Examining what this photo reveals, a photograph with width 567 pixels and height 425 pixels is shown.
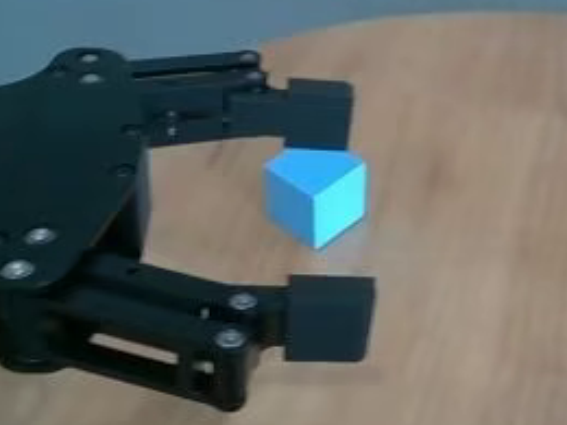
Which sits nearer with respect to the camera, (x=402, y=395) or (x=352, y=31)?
(x=402, y=395)

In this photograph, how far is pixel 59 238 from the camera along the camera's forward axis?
17.5cm

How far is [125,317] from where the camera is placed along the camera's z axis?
0.166m

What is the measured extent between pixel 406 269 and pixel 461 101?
0.127 m

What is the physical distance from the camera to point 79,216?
0.592 ft

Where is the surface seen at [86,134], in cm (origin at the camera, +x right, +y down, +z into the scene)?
(-4.4, -1.7, 20.2)

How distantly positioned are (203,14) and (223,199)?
576 millimetres

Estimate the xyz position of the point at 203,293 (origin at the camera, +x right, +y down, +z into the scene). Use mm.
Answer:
(-15, 16, 171)

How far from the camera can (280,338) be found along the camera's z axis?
0.175 meters

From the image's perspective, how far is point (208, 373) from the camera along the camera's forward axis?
0.554ft

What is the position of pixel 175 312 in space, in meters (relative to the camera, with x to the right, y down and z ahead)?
(-0.020, 0.019, 0.168)

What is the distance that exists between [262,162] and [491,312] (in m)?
0.134

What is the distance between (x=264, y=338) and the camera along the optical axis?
0.173 m

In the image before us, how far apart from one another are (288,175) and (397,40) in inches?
6.62

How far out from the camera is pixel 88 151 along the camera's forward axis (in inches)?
7.77

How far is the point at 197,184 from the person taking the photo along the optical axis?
1.312 feet

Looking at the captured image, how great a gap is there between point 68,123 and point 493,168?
0.246m

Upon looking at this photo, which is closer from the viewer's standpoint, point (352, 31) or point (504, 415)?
point (504, 415)

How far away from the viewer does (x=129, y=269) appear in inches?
6.90

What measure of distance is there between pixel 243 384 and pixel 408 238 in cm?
21.2
